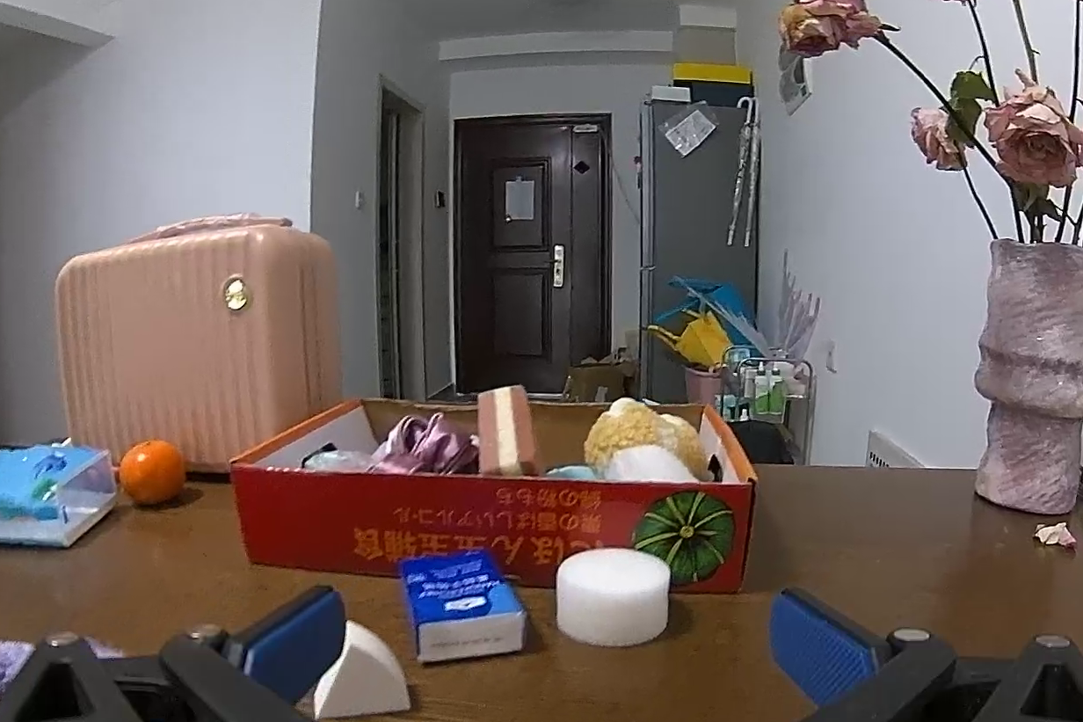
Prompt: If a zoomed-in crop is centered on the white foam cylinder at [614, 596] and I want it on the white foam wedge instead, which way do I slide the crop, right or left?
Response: Left

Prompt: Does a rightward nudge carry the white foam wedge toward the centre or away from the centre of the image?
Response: Toward the centre

